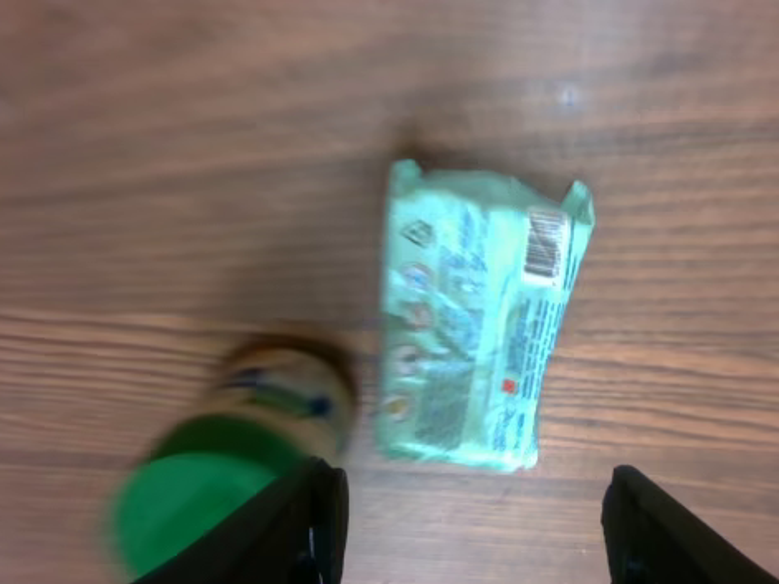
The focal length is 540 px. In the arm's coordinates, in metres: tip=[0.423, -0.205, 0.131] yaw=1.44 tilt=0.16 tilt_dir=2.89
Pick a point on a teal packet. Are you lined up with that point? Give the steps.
Teal packet: pixel (485, 253)
Going straight down, the gripper lands at: (462, 297)
Error right in the image ≈ 0.009 m
Error up in the image ≈ 0.017 m
Image right, in the arm's axes = (cos(yaw), sin(yaw)) = (cos(1.44), sin(1.44)) = (0.130, 0.991)
Image up, in the arm's axes = (-sin(yaw), cos(yaw)) = (-0.991, 0.130)
Move = error right × image right + error up × image up = 0.009 × (0.130, 0.991) + 0.017 × (-0.991, 0.130) = (-0.016, 0.011) m
Target = tip + move = (0.423, -0.205) + (-0.016, 0.011) = (0.407, -0.194) m
Length of the move = √((-0.016)² + 0.011²) = 0.019 m
Lined up (within 0.02 m)? 0.019 < 0.02, so yes
